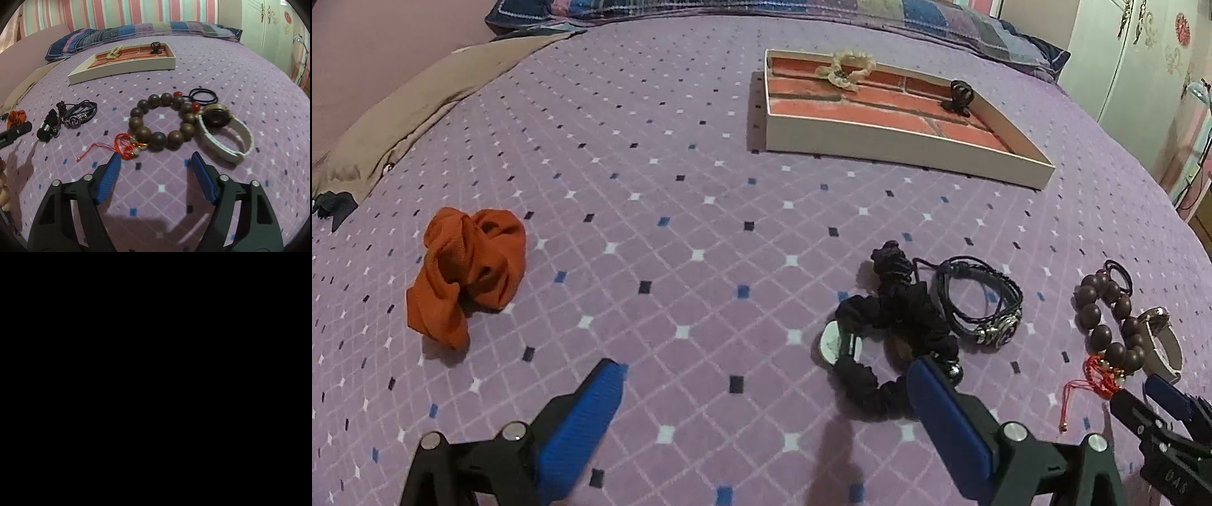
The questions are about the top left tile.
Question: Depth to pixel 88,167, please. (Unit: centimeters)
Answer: 12.4 cm

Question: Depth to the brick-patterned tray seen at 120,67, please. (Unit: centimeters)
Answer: 28.5 cm

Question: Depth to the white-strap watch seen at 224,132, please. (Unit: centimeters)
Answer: 14.6 cm

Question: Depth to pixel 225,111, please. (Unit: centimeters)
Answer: 12.8 cm

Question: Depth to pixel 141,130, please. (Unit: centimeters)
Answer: 13.9 cm

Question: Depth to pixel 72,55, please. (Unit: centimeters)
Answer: 84.6 cm

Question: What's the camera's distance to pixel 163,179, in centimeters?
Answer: 11.3 cm

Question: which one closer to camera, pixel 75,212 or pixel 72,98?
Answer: pixel 75,212

